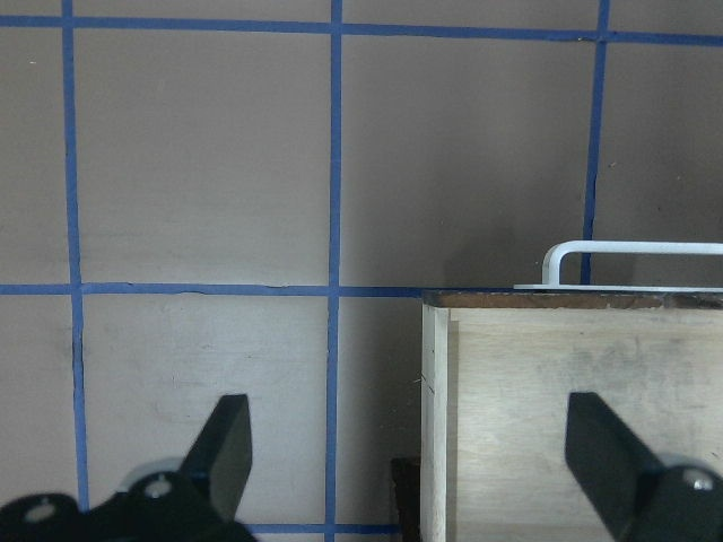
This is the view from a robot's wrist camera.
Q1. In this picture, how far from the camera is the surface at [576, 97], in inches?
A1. 19.1 in.

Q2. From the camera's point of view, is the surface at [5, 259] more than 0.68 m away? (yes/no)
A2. No.

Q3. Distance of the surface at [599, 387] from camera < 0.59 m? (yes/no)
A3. Yes.

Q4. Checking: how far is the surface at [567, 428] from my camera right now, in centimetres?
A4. 14.3 cm.

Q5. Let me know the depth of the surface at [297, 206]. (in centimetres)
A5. 48.5 cm.

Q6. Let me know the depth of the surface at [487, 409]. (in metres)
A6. 0.384 m.

